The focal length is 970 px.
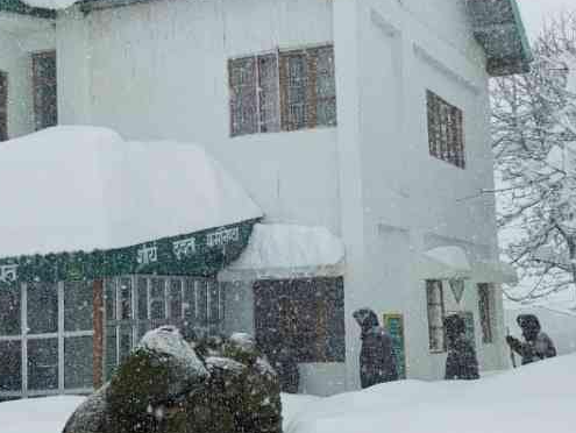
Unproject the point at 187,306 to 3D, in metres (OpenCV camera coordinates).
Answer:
(-1.20, 1.09, 11.79)

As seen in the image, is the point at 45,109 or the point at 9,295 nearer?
the point at 9,295

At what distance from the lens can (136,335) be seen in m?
11.0

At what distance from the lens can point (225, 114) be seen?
1254 centimetres

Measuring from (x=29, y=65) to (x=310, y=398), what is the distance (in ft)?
23.3

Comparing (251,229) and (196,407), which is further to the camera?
(251,229)

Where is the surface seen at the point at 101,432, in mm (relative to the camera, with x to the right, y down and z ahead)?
(-673, 784, 3582)

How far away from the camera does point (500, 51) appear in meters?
18.6

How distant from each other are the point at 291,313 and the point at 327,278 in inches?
26.2

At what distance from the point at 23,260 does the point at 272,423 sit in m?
5.25

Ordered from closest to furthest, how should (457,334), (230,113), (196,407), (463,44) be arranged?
(196,407), (457,334), (230,113), (463,44)

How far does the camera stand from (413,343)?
41.7 ft

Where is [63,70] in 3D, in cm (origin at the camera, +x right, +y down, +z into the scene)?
(-298, -195, 1314)

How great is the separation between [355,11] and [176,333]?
880cm

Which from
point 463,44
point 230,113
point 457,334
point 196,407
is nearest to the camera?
point 196,407

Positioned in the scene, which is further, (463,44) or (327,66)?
(463,44)

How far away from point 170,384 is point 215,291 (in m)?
8.90

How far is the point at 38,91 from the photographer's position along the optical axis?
13704 mm

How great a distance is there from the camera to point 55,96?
13628 millimetres

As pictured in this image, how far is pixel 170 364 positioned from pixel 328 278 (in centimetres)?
851

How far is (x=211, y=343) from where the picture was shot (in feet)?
20.6

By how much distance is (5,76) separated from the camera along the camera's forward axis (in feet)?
43.6

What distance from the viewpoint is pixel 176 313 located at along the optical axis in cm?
1159
